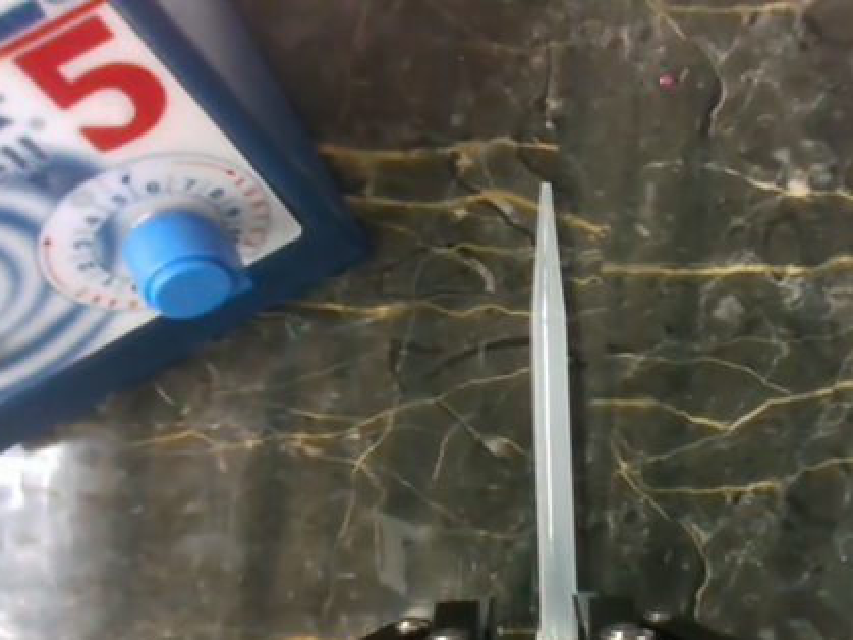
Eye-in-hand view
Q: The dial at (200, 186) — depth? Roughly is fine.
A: ~200 millimeters
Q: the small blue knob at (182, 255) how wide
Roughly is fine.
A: ~22 millimeters
